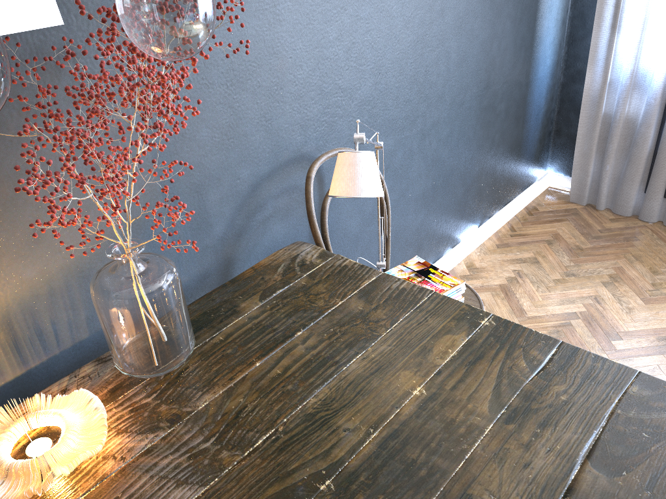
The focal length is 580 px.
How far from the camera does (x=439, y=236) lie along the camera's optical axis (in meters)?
2.73

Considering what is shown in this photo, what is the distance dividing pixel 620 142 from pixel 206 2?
2968mm

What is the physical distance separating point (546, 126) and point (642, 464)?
270 centimetres

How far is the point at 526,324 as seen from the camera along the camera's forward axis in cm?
245

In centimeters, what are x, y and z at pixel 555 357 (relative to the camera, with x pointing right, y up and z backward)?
(47, -21, -122)

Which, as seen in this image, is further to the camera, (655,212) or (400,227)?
(655,212)

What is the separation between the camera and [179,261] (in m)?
1.58

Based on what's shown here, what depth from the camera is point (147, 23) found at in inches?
24.3

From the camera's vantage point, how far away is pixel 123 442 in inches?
43.3

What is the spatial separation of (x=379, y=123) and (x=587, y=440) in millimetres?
1372

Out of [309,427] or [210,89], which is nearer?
[309,427]

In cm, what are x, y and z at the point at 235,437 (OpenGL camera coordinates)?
(-19, -34, -109)

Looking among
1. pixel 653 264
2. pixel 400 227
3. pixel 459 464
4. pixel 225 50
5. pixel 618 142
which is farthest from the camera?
pixel 618 142

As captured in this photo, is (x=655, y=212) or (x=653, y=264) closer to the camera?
(x=653, y=264)

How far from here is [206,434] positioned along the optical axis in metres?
1.11

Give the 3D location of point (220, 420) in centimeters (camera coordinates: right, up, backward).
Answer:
(-22, -32, -113)

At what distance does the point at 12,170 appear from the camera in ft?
3.88

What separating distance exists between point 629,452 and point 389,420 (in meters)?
0.42

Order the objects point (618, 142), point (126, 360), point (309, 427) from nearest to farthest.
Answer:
point (309, 427) < point (126, 360) < point (618, 142)

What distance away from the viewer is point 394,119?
2.16 meters

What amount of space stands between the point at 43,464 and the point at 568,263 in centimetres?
249

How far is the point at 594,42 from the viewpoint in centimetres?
290

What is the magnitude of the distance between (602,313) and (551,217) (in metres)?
0.88
